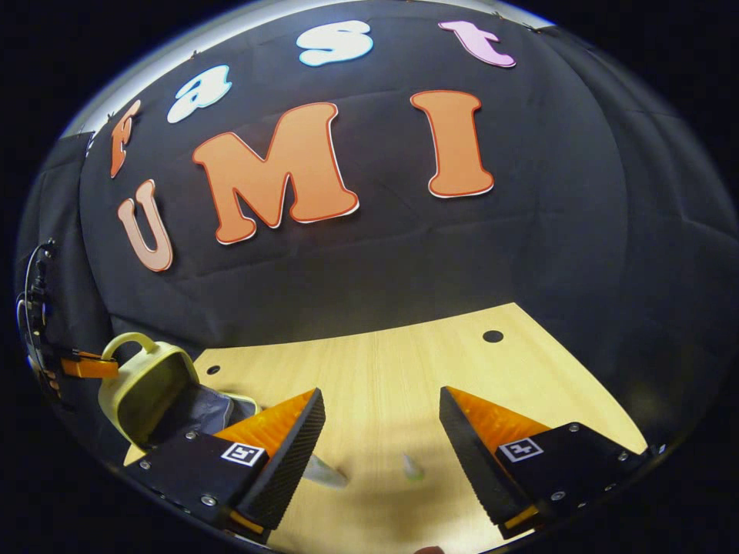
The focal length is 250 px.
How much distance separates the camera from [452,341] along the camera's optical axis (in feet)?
1.903

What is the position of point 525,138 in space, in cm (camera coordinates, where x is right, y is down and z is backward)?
(37.5, -39.0, -42.3)

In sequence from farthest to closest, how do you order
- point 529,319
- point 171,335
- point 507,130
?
1. point 171,335
2. point 529,319
3. point 507,130

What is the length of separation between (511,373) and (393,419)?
10.38 inches

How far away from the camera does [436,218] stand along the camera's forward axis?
53.4 centimetres

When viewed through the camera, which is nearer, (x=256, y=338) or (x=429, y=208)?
(x=429, y=208)

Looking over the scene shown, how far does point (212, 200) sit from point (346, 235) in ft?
1.134

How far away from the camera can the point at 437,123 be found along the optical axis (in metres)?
0.419

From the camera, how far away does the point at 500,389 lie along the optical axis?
1.273 ft

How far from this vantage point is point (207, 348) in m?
0.737

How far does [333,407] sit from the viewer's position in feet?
1.446

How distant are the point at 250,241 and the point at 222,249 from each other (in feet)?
0.300

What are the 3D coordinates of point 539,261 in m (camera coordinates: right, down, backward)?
(0.481, -0.055, -0.587)

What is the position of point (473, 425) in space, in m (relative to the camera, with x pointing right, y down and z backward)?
(0.049, 0.080, -0.091)

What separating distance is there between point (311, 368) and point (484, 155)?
2.355 feet

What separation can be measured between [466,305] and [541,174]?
1.520 ft

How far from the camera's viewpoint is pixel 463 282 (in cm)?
62.2

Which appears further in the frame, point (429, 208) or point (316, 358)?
point (316, 358)

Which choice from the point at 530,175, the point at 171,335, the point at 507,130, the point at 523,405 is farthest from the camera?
the point at 171,335

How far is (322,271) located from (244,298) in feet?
0.832

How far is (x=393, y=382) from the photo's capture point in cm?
48.9

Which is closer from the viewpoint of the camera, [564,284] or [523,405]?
[523,405]

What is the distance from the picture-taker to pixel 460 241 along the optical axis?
0.564 m
